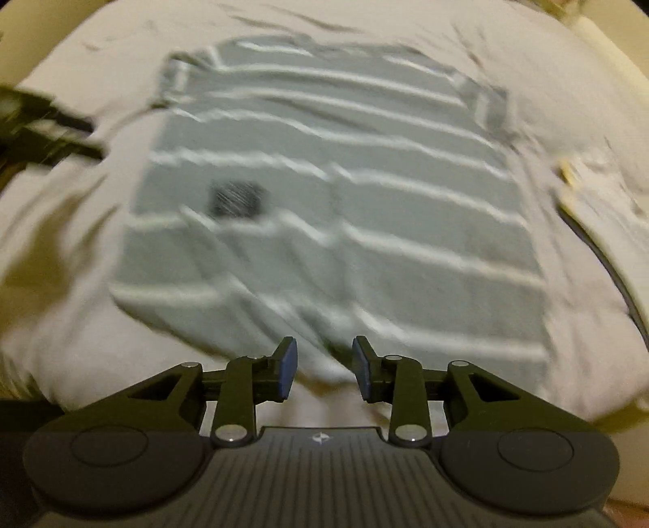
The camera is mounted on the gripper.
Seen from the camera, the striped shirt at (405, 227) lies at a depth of 258mm.
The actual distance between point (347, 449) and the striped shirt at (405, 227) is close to 230mm.
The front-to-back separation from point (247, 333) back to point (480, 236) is 47mm.
